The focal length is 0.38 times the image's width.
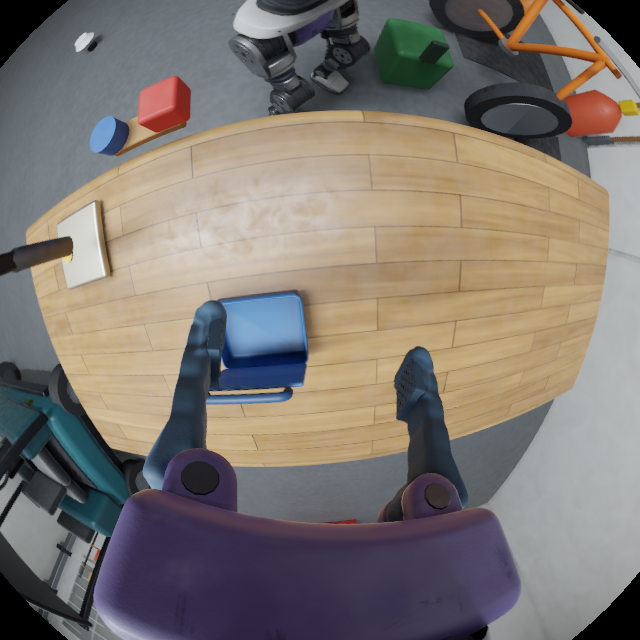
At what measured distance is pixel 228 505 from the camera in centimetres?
4.1

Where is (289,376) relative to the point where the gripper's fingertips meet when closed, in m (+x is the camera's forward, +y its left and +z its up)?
(0.175, 0.038, -0.059)

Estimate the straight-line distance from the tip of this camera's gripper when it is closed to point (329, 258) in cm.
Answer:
26.9

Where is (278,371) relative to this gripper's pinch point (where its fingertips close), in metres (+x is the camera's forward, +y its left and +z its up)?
(0.209, 0.058, -0.060)

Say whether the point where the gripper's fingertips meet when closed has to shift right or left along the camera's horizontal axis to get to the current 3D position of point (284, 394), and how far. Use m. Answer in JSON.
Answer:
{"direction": "left", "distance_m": 0.037}

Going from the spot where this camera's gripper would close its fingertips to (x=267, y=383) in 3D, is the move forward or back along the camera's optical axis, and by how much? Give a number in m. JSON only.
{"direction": "forward", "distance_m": 0.148}

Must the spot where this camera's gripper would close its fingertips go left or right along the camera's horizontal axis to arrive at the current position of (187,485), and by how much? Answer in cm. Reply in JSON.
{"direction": "left", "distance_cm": 2.8}

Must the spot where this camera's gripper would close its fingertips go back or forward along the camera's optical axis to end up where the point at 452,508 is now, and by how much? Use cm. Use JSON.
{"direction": "back", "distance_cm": 8.7}

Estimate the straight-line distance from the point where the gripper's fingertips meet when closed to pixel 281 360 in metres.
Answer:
0.292

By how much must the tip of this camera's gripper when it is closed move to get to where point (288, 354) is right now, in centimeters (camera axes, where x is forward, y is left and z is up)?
(29.6, 5.4, -4.7)

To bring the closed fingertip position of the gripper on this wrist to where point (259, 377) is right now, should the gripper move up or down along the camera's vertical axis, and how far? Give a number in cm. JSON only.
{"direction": "down", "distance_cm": 6.3}

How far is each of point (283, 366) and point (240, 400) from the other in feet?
0.420

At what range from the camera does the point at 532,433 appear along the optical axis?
2.050m

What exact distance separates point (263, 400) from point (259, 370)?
0.111 metres

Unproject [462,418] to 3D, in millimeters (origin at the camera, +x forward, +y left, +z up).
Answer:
(542, -380, -263)

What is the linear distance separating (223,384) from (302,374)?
0.104 m

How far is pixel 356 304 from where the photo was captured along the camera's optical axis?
1.346 feet

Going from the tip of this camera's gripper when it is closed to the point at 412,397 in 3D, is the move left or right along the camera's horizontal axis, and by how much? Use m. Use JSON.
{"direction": "right", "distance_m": 0.044}

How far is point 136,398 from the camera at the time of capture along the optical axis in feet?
1.547

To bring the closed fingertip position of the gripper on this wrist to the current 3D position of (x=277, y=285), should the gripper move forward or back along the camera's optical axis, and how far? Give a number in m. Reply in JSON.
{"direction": "forward", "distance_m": 0.257}
